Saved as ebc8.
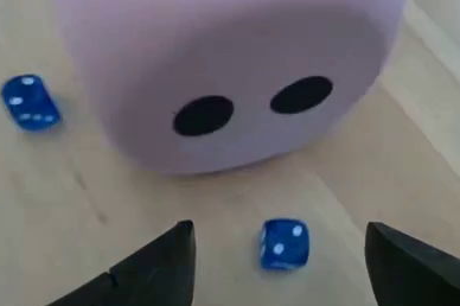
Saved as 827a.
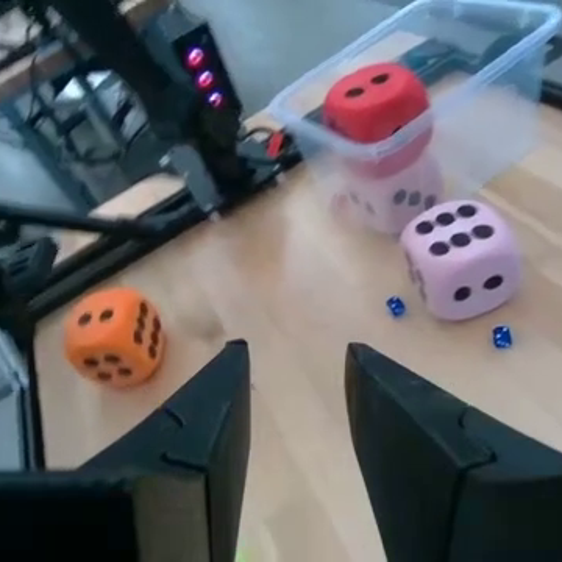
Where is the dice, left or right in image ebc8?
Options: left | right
left
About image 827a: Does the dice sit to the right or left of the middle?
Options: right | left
left
